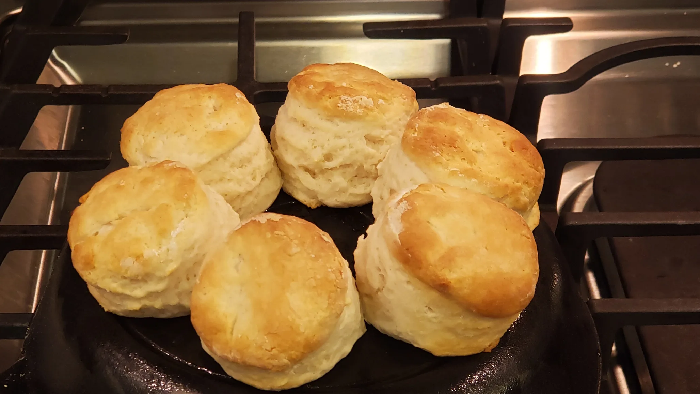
Teleop here, how wide is the golden brown biscuit top near 269,293 so I can set the jaws? Round it.
6 cm.
Teleop here, how wide is the biscuit near 446,269 so I can set the jaws? Round it.
7 cm.
Measure how far the biscuit near 446,269 and the golden brown biscuit top near 269,293 are from each other. Round it.
7 cm.
